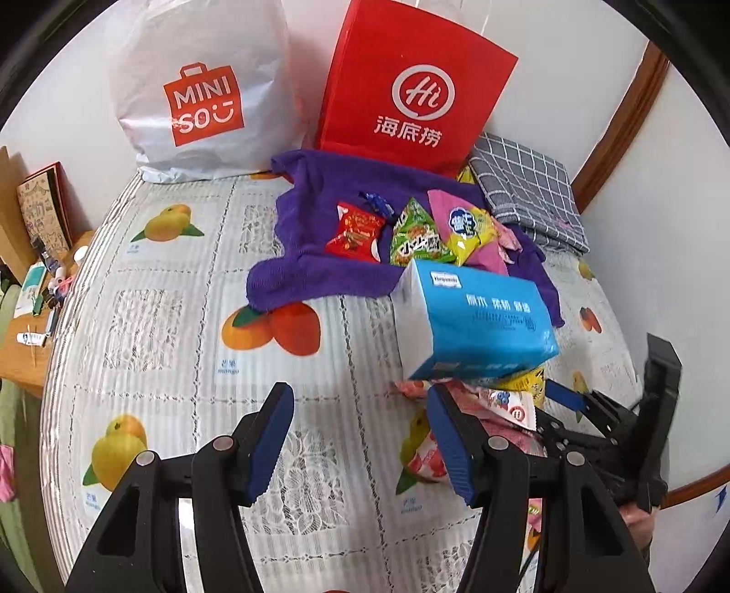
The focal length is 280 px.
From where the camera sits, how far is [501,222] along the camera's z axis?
363 millimetres

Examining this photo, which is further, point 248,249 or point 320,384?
point 248,249

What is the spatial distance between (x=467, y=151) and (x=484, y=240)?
0.19m

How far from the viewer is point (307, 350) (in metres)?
0.22

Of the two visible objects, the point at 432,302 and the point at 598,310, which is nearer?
the point at 432,302

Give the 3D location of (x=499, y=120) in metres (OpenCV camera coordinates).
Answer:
(0.282, -0.399, 0.413)

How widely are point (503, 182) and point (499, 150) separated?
116 millimetres

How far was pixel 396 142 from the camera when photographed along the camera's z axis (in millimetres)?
337

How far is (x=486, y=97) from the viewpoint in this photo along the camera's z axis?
27.1cm

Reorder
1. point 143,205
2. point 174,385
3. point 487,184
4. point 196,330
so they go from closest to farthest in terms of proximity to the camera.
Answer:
point 174,385
point 196,330
point 143,205
point 487,184

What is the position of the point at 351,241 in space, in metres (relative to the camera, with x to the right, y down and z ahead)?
(-0.009, -0.076, 0.273)

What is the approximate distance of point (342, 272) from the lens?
236mm

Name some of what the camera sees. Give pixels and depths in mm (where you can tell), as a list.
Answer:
- yellow-pink bag (470, 228): 291 mm
- green packet (415, 240): 277 mm
- white MINISO bag (201, 96)
- folded grey checked cloth (529, 201): 400 mm
- wooden side table (23, 366)
- red paper bag (411, 87): 261 mm

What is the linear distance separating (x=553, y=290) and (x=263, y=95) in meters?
0.42

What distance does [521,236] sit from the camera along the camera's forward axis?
1.171 ft

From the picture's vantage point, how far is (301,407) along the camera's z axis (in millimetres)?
197

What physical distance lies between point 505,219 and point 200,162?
0.43m

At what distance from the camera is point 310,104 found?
0.36 meters
